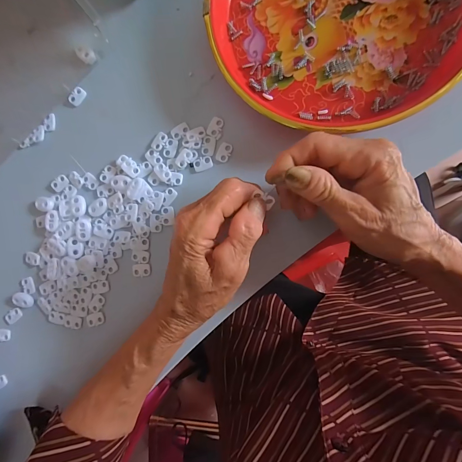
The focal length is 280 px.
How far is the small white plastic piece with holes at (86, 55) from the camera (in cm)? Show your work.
Edge pixels: (77, 47), (95, 62)
Actual span ≈ 2.4 cm
Apparent span = √((95 - 77)² + (62 - 47)²) = 23 px
Distance from the camera = focal length · actual span / apparent span = 280 · 2.4 / 23 = 29.2 cm
